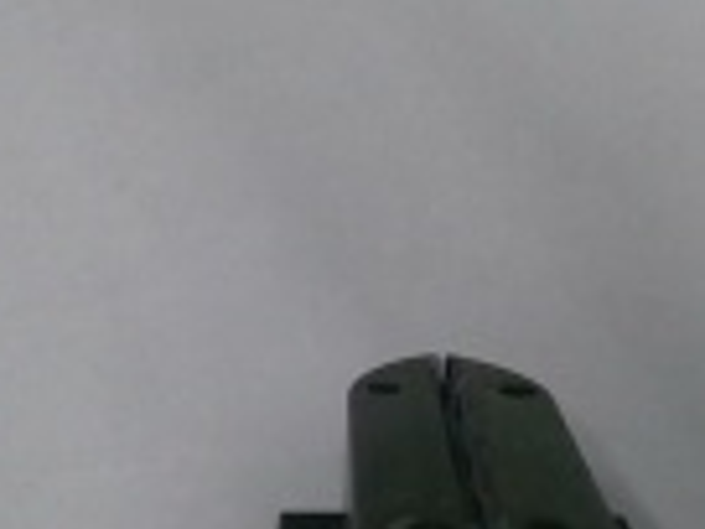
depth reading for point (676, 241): 12.2 centimeters
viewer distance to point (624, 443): 11.2 centimeters
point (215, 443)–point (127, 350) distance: 1.4 centimeters
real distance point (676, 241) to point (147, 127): 6.0 centimeters
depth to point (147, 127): 13.1 centimeters
